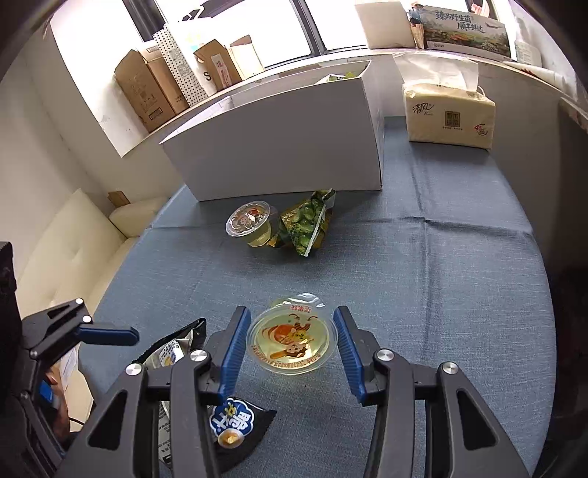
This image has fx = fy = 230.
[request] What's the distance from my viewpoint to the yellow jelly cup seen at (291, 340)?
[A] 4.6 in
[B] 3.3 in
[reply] A
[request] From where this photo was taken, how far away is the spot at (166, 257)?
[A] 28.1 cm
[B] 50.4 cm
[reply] A
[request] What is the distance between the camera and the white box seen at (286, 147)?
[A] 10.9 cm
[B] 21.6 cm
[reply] B
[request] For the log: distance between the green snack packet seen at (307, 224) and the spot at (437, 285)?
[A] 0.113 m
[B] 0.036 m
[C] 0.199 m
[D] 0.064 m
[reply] A
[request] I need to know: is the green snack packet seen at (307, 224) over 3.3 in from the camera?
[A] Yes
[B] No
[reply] A
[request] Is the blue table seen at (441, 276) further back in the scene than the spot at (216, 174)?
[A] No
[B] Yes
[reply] A
